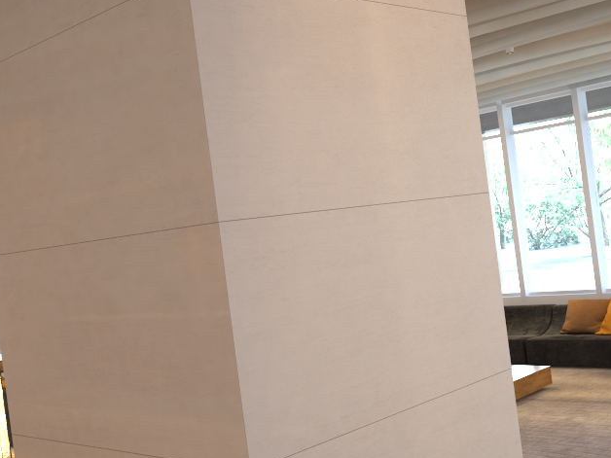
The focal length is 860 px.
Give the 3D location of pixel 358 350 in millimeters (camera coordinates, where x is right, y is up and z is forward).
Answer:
(152, -348, 2469)

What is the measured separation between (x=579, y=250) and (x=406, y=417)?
486 inches

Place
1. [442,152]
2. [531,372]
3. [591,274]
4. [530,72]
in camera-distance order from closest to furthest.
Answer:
[442,152], [531,372], [530,72], [591,274]

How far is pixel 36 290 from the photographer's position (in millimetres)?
2800

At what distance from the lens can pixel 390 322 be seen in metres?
2.58

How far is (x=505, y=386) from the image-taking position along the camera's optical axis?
9.83 feet

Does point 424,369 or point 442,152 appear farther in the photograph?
point 442,152

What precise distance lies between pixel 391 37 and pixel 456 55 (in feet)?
1.17

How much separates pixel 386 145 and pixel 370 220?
0.25 m

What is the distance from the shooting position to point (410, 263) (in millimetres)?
2677

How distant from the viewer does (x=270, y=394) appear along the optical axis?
221 cm

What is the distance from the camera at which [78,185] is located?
2570mm

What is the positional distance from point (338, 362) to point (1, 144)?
1.37 m

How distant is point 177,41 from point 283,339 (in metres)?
0.82

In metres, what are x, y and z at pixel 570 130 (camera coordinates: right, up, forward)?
(4.34, 1.61, 14.11)

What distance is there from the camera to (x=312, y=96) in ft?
7.97

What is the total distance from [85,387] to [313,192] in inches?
37.3

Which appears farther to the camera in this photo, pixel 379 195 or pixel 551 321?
pixel 551 321

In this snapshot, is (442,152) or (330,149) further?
(442,152)

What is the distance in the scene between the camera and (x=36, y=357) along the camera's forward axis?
2.84 m

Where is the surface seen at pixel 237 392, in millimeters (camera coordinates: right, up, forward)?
(-168, -407, 2146)

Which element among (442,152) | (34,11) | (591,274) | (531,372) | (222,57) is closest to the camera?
(222,57)

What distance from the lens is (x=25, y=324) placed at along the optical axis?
287 centimetres
